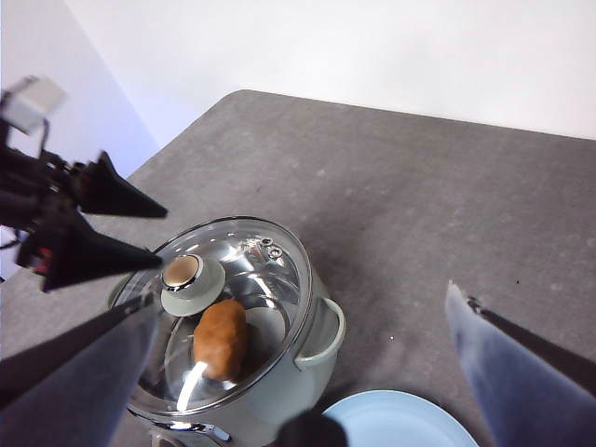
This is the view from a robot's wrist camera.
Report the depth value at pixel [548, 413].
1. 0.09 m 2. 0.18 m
1.
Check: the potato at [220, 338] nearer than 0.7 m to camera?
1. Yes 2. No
1.
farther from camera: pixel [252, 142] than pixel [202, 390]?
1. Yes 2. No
1.
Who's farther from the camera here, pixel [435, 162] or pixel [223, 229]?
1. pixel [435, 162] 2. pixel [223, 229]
1.
